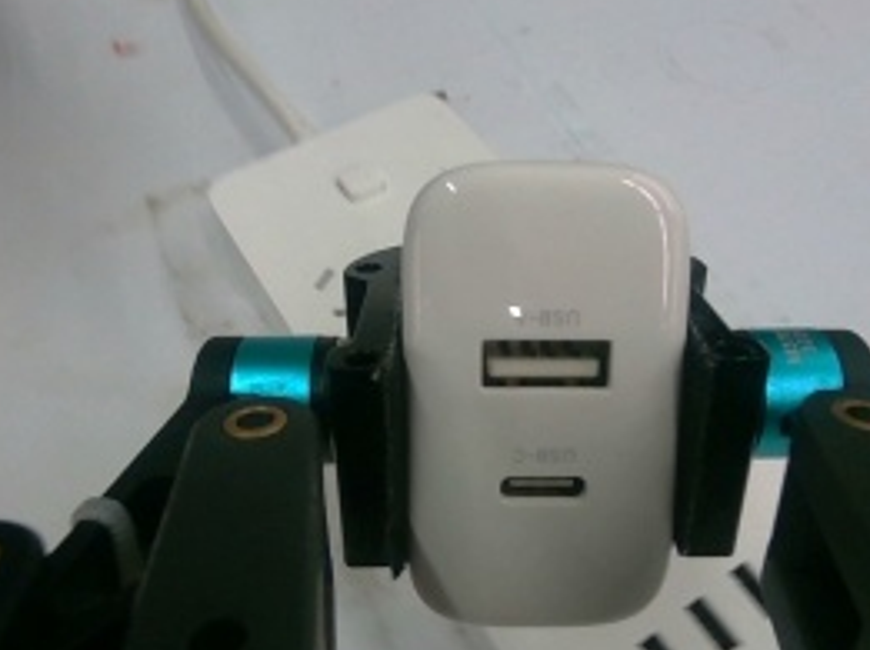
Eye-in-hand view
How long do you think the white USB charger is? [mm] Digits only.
56

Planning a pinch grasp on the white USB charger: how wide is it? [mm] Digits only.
30

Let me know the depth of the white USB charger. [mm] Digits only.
82

